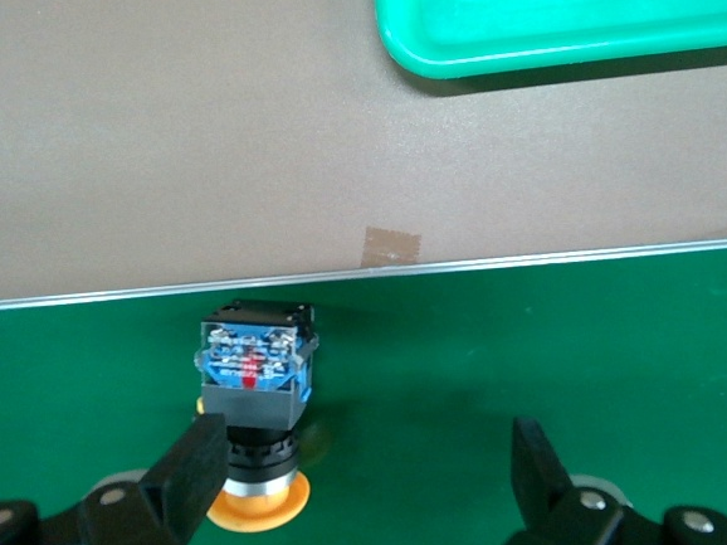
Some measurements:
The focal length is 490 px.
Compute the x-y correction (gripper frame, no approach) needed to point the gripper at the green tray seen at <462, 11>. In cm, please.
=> Right by 4.0 centimetres and up by 17.0 centimetres
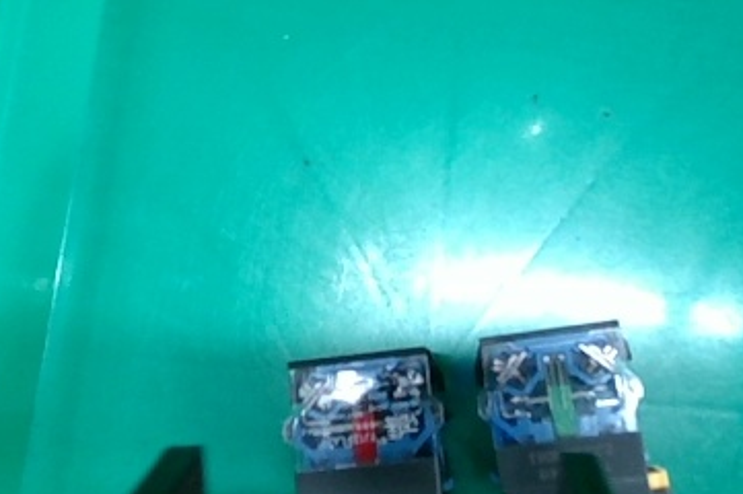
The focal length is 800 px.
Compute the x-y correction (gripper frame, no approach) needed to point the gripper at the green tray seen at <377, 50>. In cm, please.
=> Left by 0.6 centimetres and up by 9.3 centimetres
